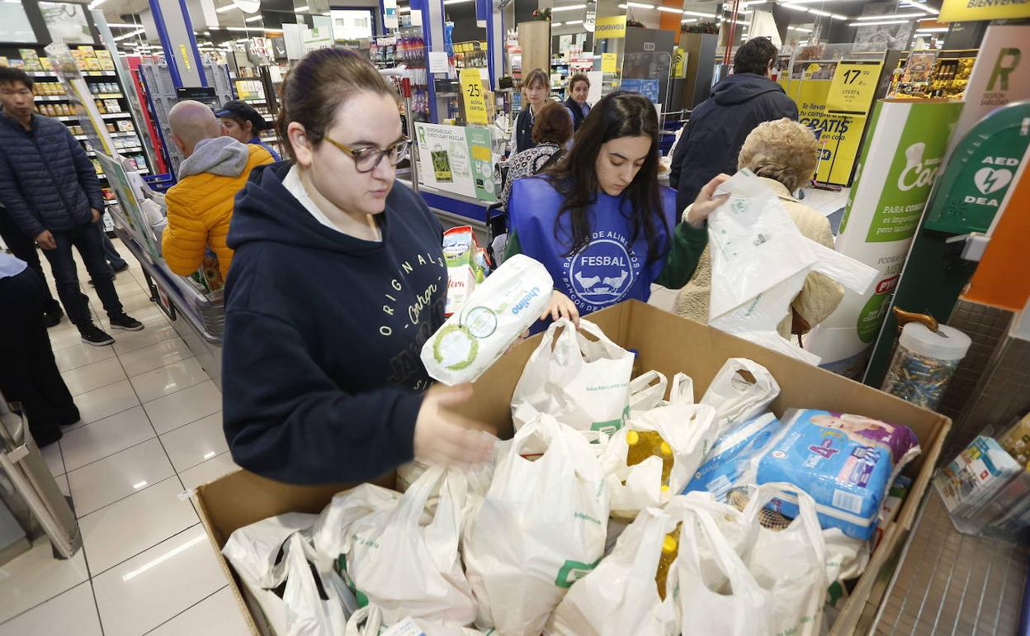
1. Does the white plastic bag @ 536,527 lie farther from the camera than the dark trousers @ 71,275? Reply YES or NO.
NO
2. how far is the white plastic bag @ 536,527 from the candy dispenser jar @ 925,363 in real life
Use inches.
~37.2 inches
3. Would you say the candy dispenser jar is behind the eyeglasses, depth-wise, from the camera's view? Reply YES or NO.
YES
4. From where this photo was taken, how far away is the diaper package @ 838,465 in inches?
~39.5 inches
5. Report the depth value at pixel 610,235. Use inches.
~68.7 inches
